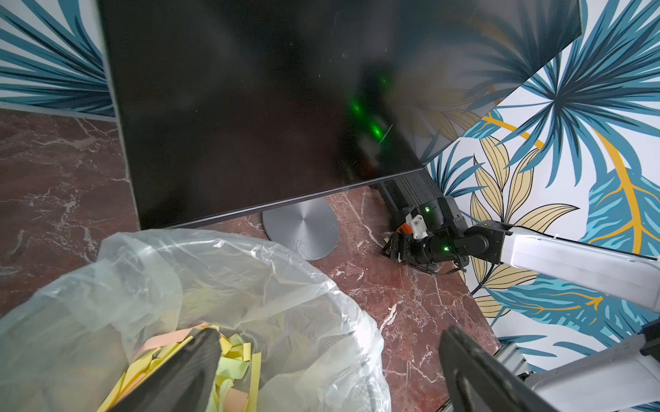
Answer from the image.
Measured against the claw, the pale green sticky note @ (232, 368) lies left.
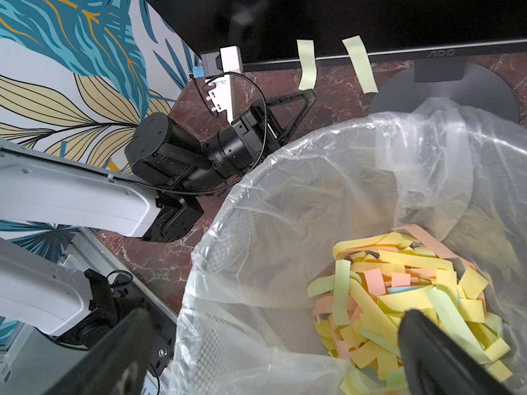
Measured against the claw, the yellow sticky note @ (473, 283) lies right.
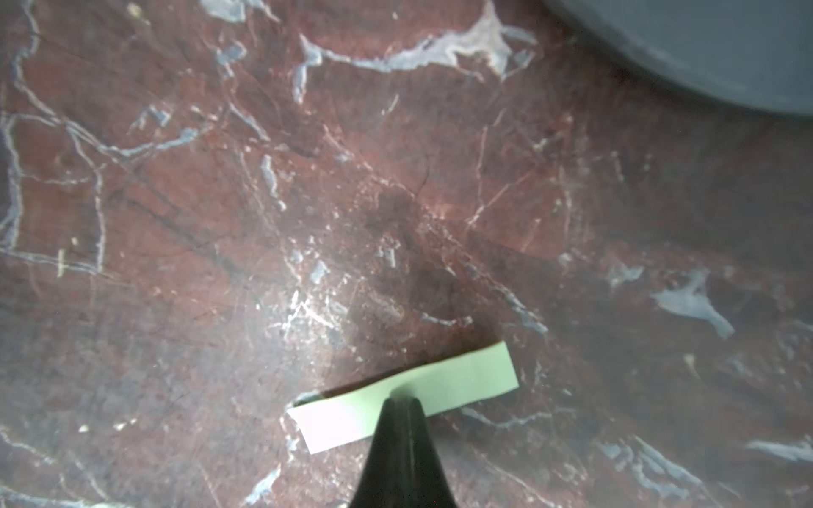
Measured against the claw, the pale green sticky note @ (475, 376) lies right.
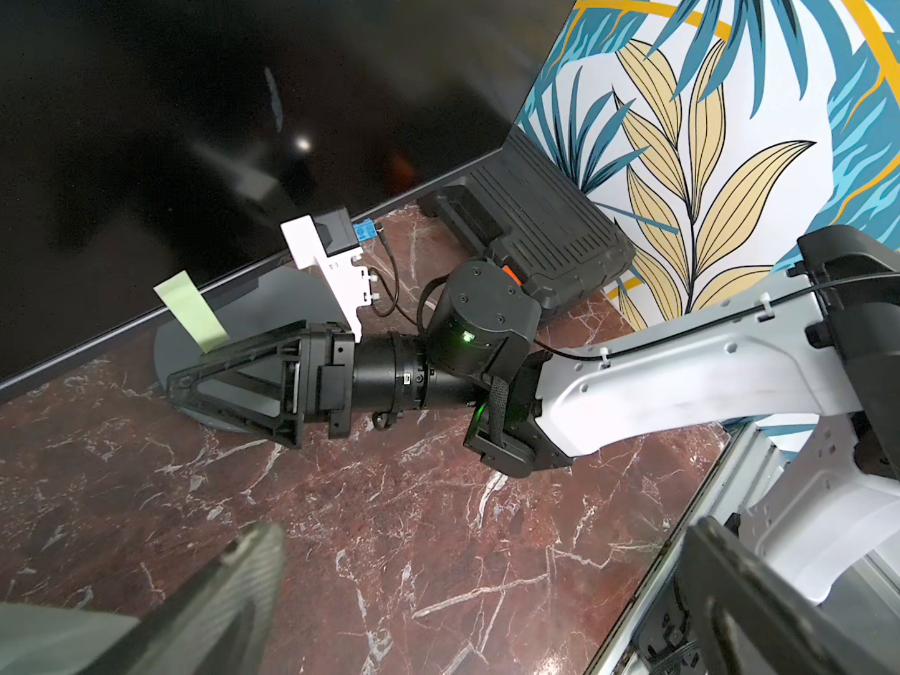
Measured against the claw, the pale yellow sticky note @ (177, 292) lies left.
